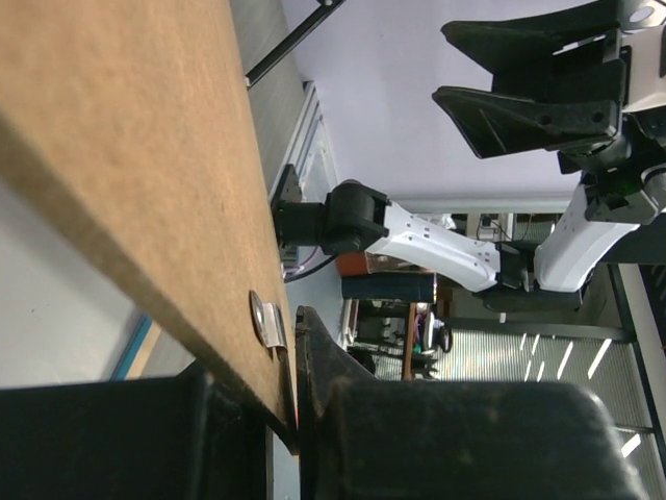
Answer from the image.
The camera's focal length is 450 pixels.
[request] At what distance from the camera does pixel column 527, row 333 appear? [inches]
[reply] 170.5 inches
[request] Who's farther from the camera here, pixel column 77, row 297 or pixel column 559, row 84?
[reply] pixel column 559, row 84
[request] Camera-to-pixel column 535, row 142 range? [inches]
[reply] 14.0 inches
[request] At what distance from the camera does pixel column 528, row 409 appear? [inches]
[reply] 1.3 inches
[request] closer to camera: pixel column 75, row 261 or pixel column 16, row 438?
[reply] pixel column 16, row 438
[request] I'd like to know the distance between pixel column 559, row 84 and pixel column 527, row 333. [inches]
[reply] 172.5 inches
